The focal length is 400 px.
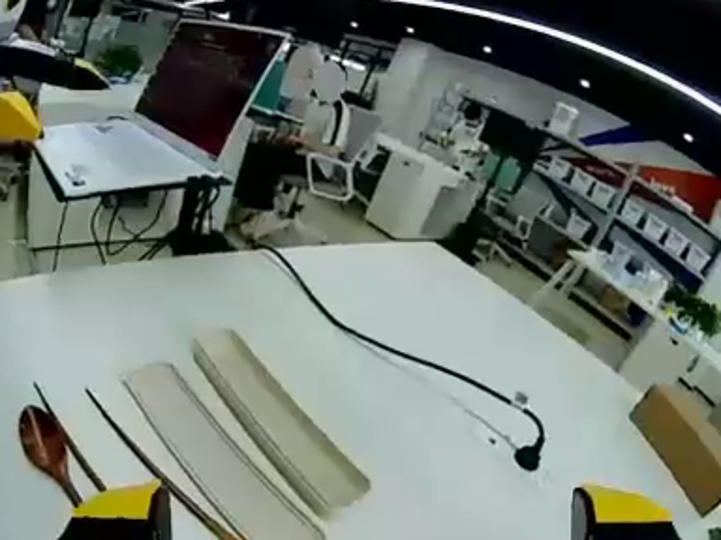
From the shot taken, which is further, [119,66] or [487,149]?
[487,149]

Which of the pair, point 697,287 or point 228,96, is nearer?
point 228,96

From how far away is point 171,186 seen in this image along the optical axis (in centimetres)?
51.0

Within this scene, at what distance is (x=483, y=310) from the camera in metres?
0.834

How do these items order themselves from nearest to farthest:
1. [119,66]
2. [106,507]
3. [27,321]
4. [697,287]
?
[106,507], [27,321], [119,66], [697,287]

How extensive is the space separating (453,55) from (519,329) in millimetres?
6125

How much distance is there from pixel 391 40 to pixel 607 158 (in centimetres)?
382.4

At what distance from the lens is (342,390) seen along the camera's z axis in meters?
0.440

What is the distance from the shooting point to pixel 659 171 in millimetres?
4226

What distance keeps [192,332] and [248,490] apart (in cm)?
21.2

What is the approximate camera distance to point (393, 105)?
5.909 m

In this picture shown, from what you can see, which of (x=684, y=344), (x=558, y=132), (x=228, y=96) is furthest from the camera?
(x=558, y=132)

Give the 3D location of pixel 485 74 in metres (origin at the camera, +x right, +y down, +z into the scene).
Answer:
(1.933, -3.149, 5.540)

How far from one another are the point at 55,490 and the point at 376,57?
6708 mm

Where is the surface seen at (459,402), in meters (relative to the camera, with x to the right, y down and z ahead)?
(0.133, 0.175, 0.501)

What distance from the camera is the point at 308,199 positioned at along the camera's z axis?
369.9 cm

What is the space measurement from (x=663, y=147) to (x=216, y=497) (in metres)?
6.142

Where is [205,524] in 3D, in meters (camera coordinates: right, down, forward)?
(-0.118, 0.186, 0.236)

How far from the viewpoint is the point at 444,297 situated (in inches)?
31.95

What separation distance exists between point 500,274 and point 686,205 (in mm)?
2874

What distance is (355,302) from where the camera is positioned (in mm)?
641

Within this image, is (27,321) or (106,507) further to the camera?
(27,321)

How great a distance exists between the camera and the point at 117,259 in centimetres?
174.2
